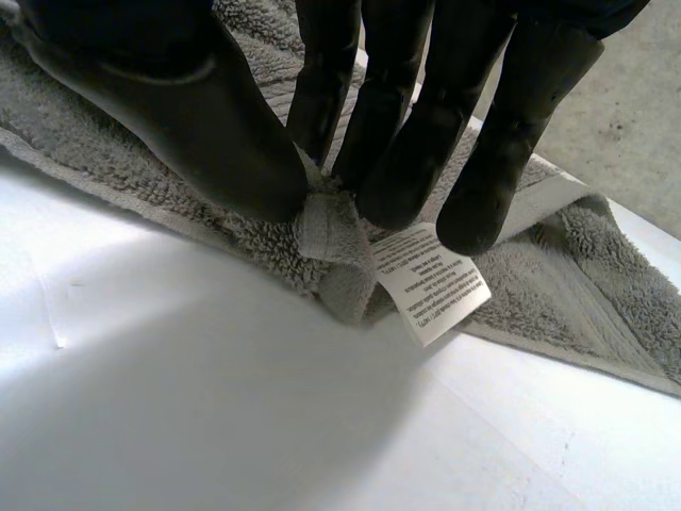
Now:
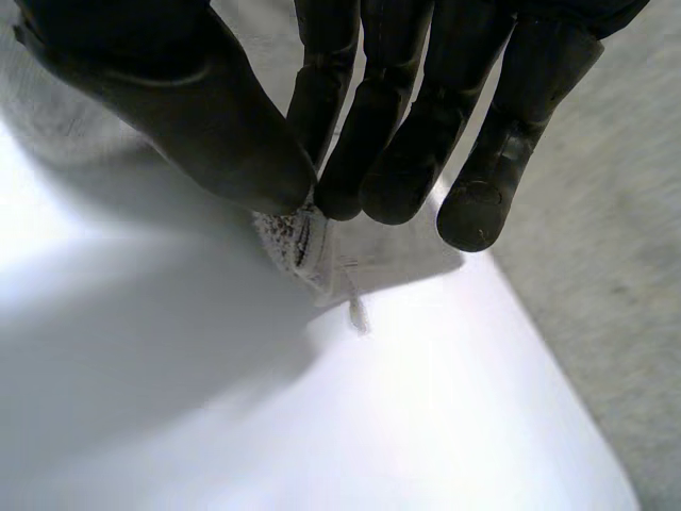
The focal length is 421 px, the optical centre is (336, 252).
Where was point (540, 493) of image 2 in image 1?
out of view
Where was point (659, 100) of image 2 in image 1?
out of view
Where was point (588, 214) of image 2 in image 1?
out of view
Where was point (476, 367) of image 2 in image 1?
out of view
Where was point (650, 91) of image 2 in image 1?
out of view
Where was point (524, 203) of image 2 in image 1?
[659, 157]
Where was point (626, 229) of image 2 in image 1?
out of view
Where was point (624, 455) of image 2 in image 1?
out of view
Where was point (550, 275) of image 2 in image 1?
out of view
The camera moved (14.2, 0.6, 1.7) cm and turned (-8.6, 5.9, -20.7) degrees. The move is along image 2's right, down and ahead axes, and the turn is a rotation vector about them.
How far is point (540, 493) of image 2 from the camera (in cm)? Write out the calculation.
In image 1: out of view, so can't triangulate
Depth by eye ≈ 34.0 cm
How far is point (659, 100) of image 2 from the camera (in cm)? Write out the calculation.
In image 1: out of view, so can't triangulate
Depth by eye ≈ 43.1 cm
